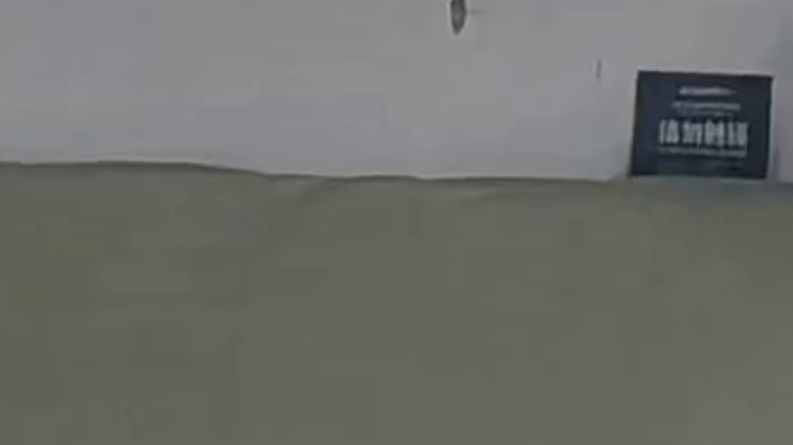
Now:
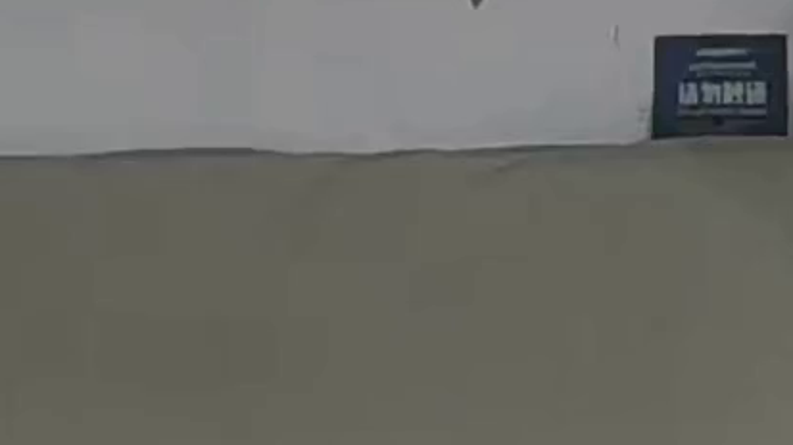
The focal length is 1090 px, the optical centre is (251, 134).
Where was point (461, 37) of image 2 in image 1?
[440, 62]
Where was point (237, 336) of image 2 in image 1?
[204, 362]
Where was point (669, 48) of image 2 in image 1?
[651, 85]
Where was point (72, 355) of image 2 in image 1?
[28, 374]
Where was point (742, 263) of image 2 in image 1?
[729, 308]
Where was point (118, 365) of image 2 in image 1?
[77, 387]
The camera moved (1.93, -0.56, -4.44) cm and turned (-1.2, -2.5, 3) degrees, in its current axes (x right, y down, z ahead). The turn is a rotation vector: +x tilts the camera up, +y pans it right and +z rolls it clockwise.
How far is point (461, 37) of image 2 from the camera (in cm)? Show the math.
Same point in image 1: (440, 62)
Lens distortion: small
Corrected for the turn = (440, 62) rotated by (1.2, 2.5, -3) degrees = (485, 27)
Parallax in x = 485 - 461 = 24 px
Pixels from centre = 485 - 251 = 234 px
Depth = (focal length * move right - pixels from centre * move ahead) / parallax = (1090 * 1.93 - 234 * (-4.44)) / 24 = (2103.7 - (-1038.96)) / 24 = 3142.66 / 24 = 130.9 cm
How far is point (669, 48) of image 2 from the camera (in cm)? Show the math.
Same point in image 1: (651, 85)
Lens distortion: too large to triangulate
Estimated depth: about 127.3 cm
